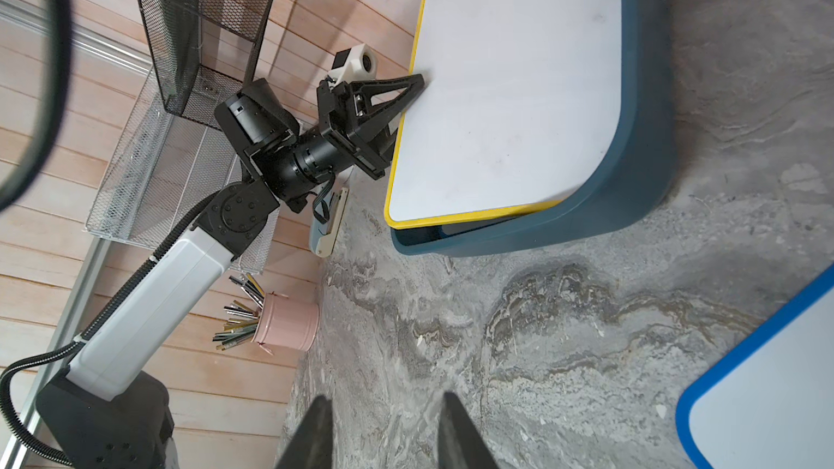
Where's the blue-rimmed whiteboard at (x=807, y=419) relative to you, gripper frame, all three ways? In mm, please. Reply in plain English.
Roughly 167 mm to the right, 49 mm down and 35 mm forward.

